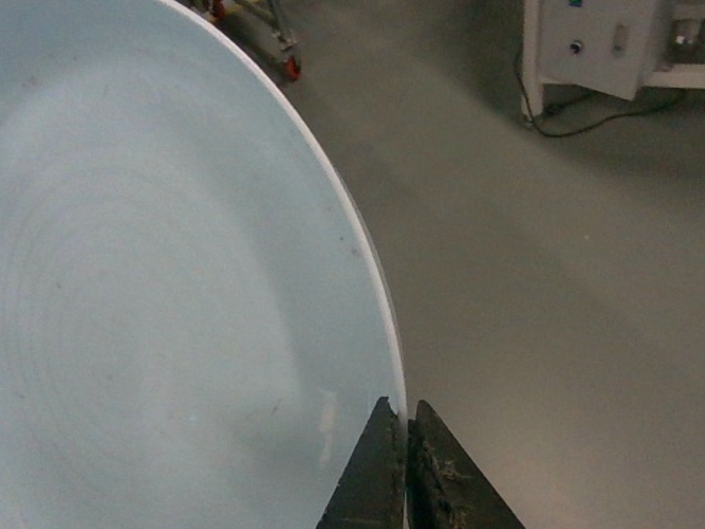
Q1. Guess how far pixel column 263, row 155 is from the lens. Use centimetres. Roughly is fine.
A1. 12

Q2. Say whether pixel column 402, row 421 is located less than 5.2cm from the camera that shot this. Write 1 for yes and 0 for no.
A2. 0

Q3. Q: distance between pixel column 386, row 489 and pixel column 190, row 525 (centimetres)? Roughly is fine.
A3. 9

Q4. Let me know the depth of pixel column 112, row 154. Use centimetres. Roughly is fine.
A4. 14

